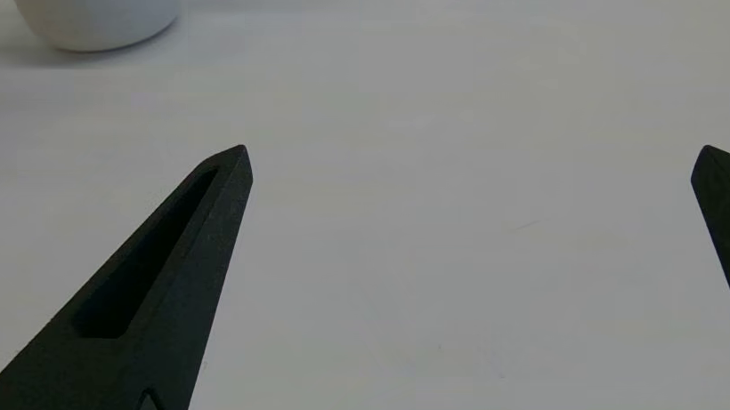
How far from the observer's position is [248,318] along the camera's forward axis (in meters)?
0.29

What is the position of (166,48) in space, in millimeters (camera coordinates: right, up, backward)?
(-157, 125, -467)

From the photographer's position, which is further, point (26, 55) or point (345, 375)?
point (26, 55)

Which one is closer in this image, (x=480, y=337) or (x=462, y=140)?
(x=480, y=337)

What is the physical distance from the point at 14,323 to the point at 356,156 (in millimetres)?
197

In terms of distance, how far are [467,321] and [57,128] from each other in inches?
12.00

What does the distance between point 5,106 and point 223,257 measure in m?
0.39

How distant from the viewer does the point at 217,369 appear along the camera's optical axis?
0.27 metres

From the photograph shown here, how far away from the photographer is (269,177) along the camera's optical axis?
1.157 ft

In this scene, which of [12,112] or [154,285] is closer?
[154,285]

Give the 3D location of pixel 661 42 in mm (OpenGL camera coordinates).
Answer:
(228, 126, -420)

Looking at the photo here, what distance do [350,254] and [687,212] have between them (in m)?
0.19

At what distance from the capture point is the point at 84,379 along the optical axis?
0.261 ft

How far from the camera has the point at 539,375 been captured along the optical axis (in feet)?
0.82

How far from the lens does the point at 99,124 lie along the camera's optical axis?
1.319 ft

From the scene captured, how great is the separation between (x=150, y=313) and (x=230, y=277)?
22.0cm

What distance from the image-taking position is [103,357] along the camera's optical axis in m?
0.08

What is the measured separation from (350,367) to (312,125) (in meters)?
0.17

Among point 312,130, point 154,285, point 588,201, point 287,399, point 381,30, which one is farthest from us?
point 381,30

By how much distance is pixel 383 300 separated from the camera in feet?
0.94

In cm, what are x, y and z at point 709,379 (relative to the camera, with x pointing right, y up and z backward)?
(15.1, -7.7, -24.0)

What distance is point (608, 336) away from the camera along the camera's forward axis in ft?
0.85

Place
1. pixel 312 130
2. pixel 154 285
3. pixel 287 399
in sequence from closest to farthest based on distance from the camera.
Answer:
pixel 154 285
pixel 287 399
pixel 312 130
